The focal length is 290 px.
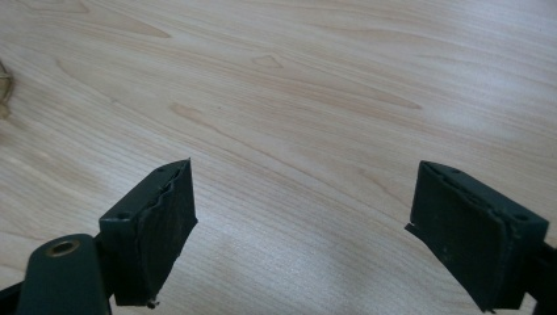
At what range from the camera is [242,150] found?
0.158m

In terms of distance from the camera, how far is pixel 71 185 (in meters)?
0.146

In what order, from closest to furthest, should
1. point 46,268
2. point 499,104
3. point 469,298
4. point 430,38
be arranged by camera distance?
point 46,268
point 469,298
point 499,104
point 430,38

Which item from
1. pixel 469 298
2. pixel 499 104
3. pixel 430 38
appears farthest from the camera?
pixel 430 38

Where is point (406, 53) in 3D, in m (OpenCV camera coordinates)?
(0.091, -0.074, 0.198)

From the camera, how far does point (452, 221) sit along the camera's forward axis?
0.079 m

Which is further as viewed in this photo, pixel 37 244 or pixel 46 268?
pixel 37 244

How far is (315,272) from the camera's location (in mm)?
129

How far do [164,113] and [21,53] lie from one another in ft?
0.381

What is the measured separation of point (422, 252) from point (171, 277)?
116 mm

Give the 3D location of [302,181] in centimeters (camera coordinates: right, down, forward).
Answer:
(1.3, 1.2, 15.0)

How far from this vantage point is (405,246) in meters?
0.135

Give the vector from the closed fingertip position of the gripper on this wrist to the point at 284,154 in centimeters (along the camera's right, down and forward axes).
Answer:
(-0.5, -1.0, 4.5)

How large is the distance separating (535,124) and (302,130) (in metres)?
0.142

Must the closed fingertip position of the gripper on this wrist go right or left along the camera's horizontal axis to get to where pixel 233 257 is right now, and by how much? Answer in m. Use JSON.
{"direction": "left", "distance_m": 0.029}

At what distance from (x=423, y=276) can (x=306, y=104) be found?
0.359 feet

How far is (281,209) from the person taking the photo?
14.2 centimetres

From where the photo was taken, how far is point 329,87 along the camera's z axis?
7.14 inches

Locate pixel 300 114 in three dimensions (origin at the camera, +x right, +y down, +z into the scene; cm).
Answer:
(1.4, -2.6, 17.1)

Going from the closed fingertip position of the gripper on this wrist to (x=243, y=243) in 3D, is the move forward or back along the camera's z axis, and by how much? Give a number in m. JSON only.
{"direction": "forward", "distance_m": 0.022}

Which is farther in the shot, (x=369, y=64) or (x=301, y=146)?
(x=369, y=64)

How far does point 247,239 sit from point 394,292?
0.070 m

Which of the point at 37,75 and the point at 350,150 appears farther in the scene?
the point at 37,75

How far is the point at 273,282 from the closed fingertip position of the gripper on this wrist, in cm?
5.0

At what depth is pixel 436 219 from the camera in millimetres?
85

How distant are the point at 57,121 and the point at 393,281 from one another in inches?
7.87

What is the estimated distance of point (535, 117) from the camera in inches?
6.87
